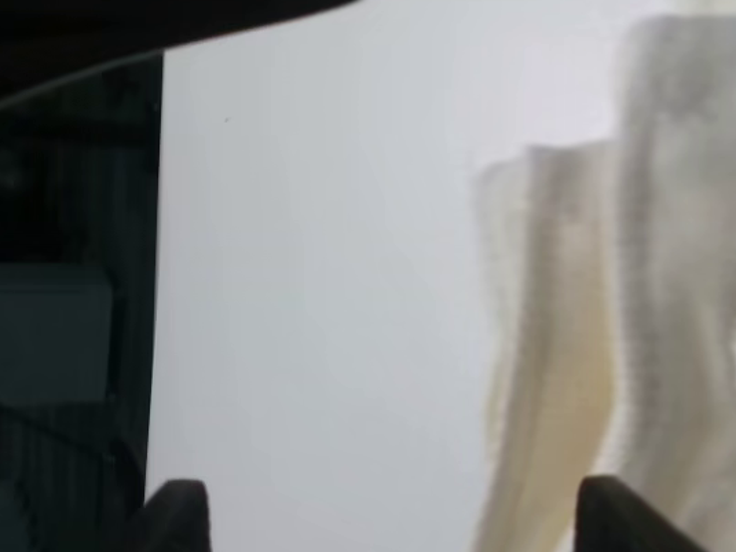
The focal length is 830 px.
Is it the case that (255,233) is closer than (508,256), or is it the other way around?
(508,256)

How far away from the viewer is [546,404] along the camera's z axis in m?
0.19

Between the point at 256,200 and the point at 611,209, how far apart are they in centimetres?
19.7

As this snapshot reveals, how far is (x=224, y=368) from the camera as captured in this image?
382 millimetres

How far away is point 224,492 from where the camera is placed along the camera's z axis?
1.274 ft

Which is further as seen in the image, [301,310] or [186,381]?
[186,381]

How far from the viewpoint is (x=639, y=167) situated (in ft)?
0.54

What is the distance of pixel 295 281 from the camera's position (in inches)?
12.26

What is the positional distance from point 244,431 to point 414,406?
144mm

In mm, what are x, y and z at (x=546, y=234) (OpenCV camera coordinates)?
(41, -9, 189)

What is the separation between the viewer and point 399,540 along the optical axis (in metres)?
0.25

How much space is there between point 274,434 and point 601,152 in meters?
0.20

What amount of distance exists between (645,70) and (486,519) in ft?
0.38

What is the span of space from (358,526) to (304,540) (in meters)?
0.05

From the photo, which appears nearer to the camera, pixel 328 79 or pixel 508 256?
pixel 508 256

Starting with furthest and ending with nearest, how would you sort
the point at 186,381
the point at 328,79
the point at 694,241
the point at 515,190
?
1. the point at 186,381
2. the point at 328,79
3. the point at 515,190
4. the point at 694,241

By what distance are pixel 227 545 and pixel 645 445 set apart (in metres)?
0.27

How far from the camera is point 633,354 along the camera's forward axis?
165mm

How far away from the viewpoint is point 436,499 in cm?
23.3

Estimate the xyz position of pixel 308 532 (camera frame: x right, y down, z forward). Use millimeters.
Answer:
(-22, 96, 310)

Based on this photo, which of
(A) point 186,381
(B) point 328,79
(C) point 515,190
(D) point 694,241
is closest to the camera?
(D) point 694,241

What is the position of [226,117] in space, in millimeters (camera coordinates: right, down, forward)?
(-63, -70, 368)

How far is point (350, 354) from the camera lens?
0.28 meters
